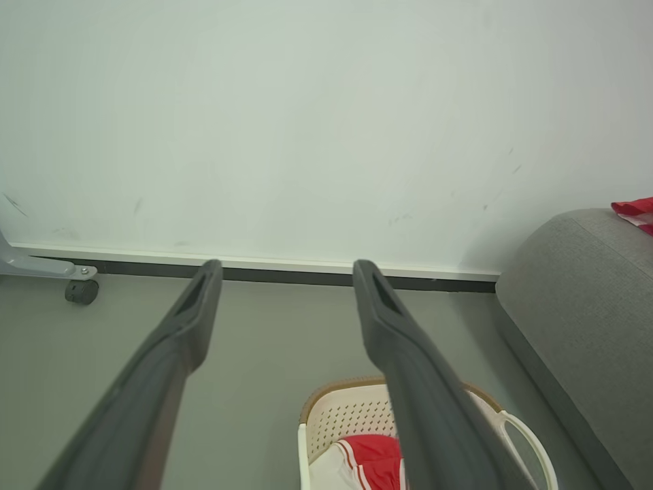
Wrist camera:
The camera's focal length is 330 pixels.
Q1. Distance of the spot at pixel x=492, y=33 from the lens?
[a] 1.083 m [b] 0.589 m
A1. b

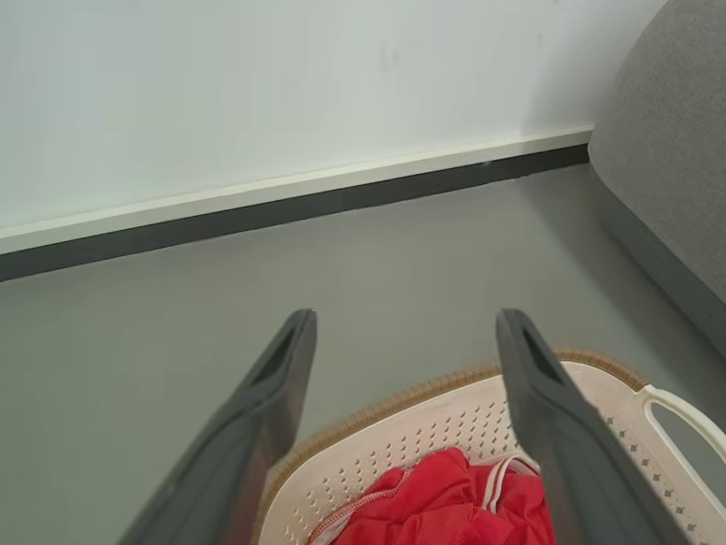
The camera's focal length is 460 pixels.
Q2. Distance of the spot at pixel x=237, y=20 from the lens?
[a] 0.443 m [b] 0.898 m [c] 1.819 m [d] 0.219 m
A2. a

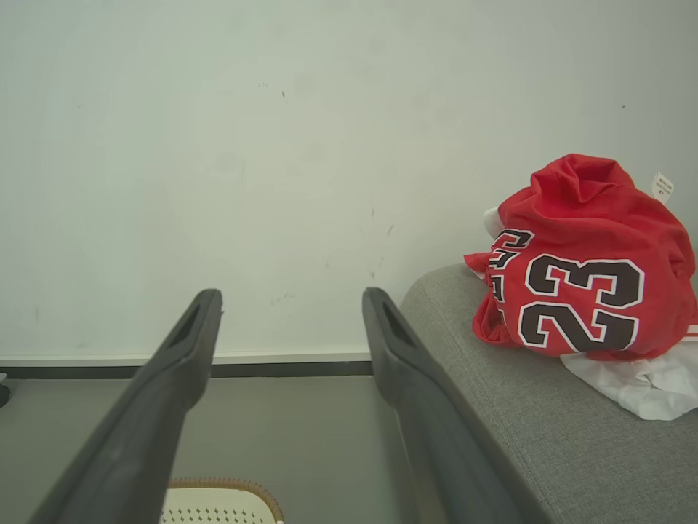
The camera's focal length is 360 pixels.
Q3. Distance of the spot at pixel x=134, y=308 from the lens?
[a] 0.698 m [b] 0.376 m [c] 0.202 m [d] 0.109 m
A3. a

